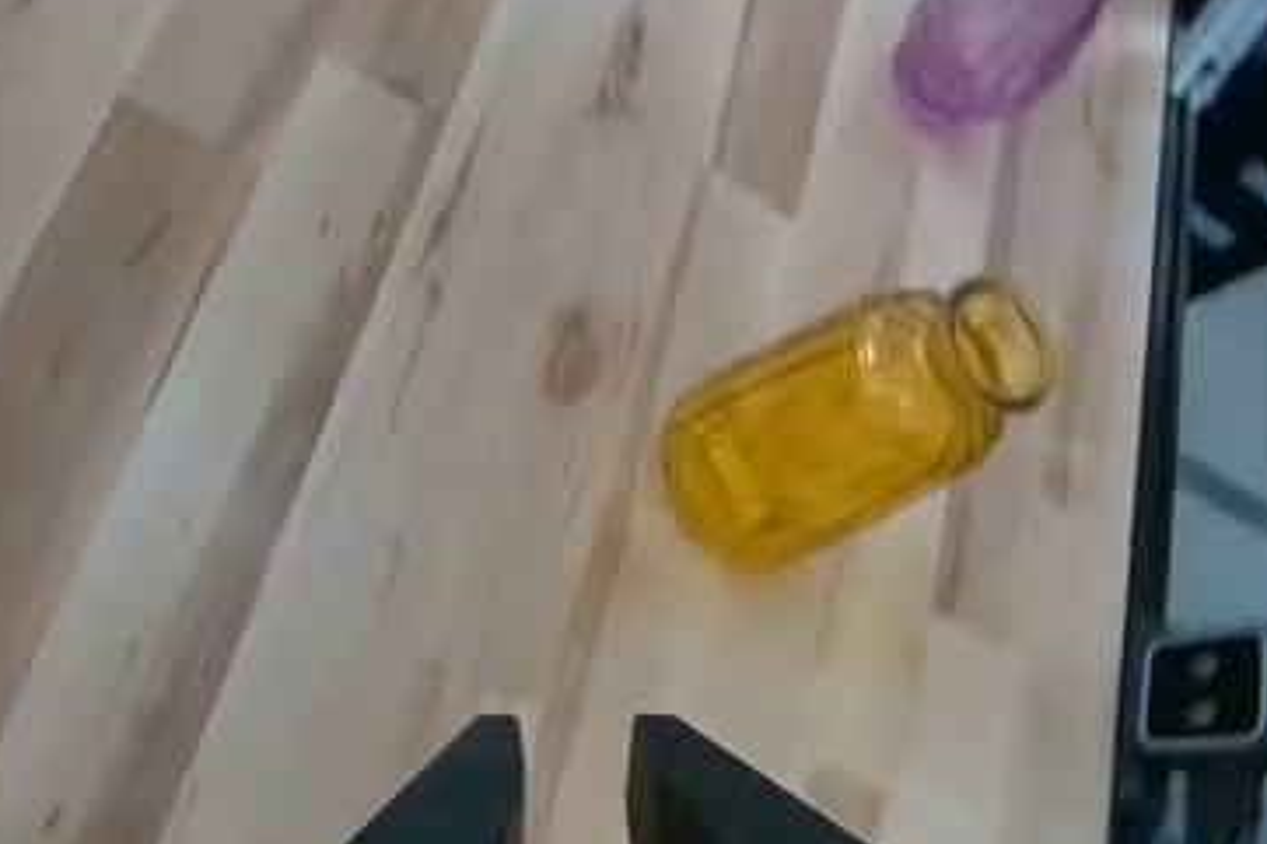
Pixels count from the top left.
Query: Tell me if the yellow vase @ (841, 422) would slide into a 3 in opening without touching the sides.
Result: yep
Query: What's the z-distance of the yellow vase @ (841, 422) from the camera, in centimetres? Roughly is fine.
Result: 30
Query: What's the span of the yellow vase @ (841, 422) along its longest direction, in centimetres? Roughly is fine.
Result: 11
